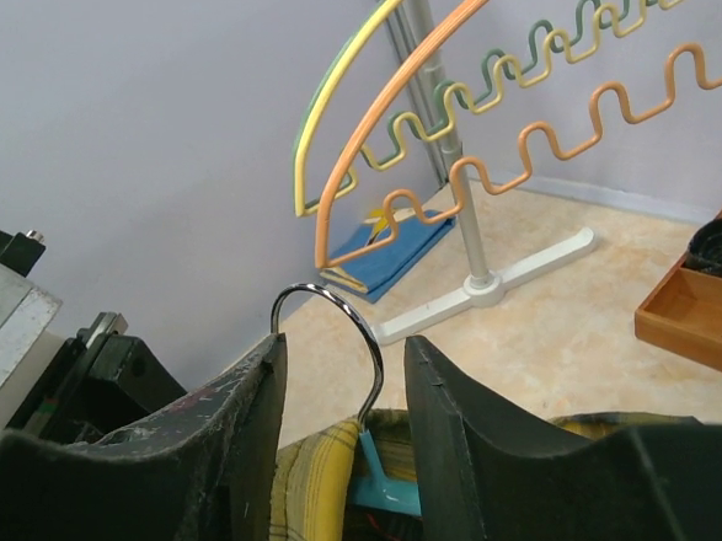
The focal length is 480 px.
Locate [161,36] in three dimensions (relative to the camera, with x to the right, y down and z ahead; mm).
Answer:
(-284, -334, 687)

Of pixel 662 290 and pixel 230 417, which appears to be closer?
pixel 230 417

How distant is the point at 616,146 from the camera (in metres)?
0.76

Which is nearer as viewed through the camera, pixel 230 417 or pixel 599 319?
pixel 230 417

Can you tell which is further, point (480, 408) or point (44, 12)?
point (44, 12)

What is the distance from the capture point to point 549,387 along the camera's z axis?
1.910ft

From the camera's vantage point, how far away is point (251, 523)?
0.295 feet

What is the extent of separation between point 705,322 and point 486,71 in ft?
1.36

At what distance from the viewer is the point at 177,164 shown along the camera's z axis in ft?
2.46

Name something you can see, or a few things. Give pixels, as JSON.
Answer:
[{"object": "yellow-green hanger", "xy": [322, 94]}, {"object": "orange hanger", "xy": [349, 149]}, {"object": "yellow plaid shirt", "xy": [310, 499]}, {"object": "wooden tray", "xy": [698, 321]}, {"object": "folded blue cloth", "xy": [402, 244]}]

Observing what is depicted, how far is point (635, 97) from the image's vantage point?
0.69m

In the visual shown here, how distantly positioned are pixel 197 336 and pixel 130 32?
1.586ft

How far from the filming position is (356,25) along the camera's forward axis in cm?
86.9

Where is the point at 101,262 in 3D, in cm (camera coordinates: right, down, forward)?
(-39.3, -1.2, 72.3)

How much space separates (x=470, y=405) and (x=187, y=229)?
2.519 ft

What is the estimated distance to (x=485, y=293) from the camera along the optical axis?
708mm

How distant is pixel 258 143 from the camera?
823 mm

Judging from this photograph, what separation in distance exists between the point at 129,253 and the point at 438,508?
75.7cm
